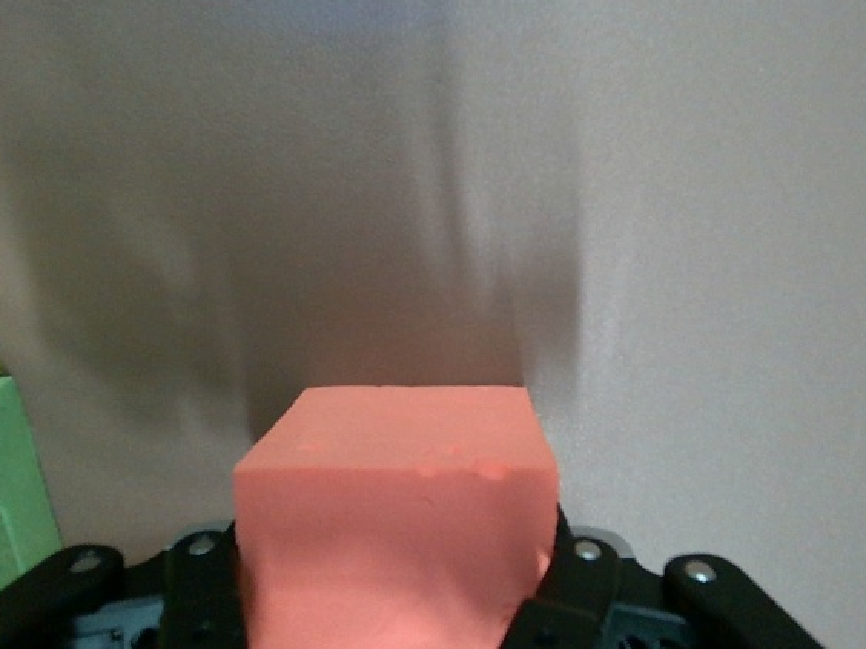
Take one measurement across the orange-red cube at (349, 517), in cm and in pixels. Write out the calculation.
Real span ≈ 5.9 cm
Endpoints: (237, 517), (556, 517)
Span in pixels = 556 − 237 = 319 px
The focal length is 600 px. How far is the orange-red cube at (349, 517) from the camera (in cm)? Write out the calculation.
Distance = focal length × real span / span in pixels = 600 × 5.9 / 319 = 11.1 cm
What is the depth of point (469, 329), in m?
0.162
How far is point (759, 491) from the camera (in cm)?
17.9
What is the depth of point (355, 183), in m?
0.151
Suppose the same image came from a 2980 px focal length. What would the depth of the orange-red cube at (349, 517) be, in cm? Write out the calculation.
Distance = focal length × real span / span in pixels = 2980 × 5.9 / 319 = 55.1 cm
